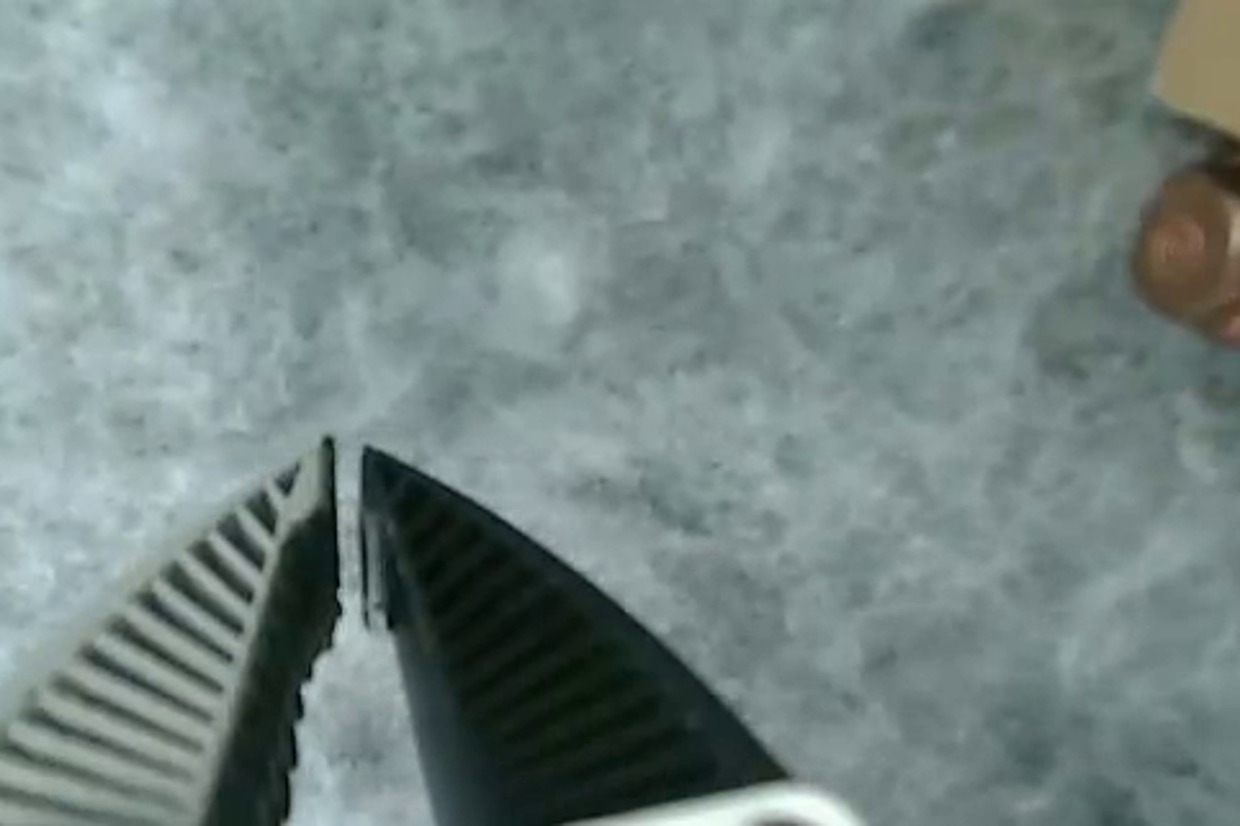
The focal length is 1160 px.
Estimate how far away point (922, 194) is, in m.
0.109
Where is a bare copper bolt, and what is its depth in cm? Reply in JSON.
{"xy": [1212, 230], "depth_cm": 10.4}
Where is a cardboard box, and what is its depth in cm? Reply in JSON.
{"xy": [1223, 47], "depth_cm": 9.4}
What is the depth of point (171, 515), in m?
0.123
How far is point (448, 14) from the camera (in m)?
0.100
